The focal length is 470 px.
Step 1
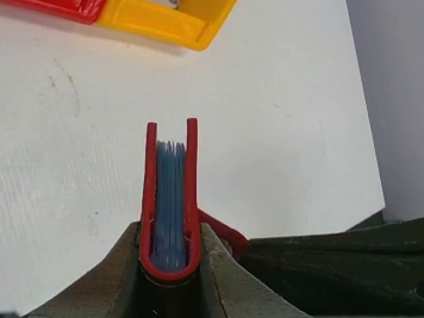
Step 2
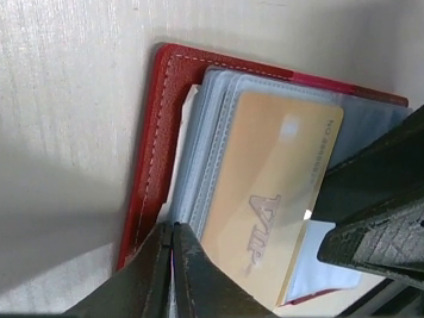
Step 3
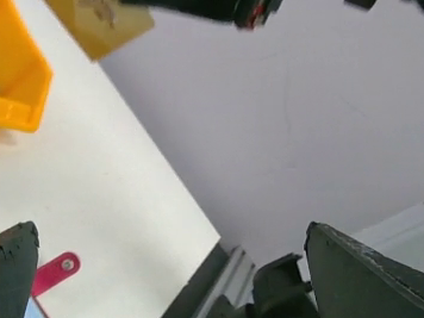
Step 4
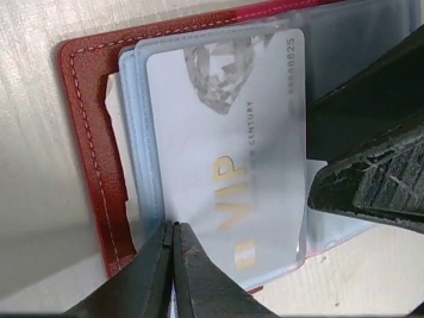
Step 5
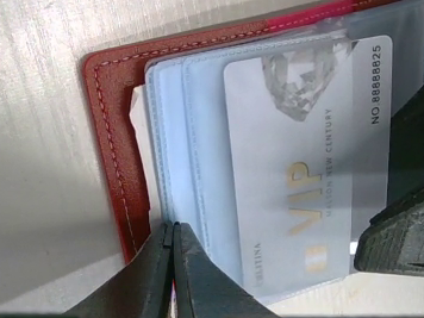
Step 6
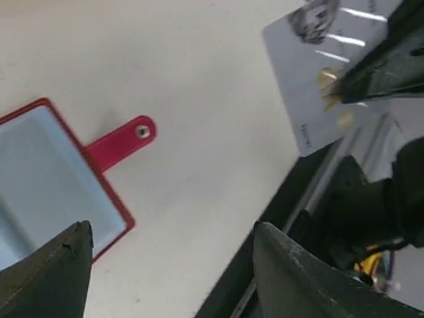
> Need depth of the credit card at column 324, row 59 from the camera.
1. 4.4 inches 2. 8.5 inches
2.
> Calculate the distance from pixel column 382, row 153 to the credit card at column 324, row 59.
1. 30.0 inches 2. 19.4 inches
2.
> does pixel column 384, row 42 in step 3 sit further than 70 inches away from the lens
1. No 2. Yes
1.
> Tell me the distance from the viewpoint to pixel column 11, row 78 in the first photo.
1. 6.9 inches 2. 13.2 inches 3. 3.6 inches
2.
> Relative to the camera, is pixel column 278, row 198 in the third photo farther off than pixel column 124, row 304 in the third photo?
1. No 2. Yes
2.
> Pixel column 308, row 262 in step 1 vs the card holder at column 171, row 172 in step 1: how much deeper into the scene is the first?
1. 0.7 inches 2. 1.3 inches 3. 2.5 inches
2.
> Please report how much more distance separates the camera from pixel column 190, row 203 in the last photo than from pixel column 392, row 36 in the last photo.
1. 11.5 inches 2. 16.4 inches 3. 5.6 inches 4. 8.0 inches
3.
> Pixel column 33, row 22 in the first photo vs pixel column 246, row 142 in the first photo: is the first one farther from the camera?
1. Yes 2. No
2.
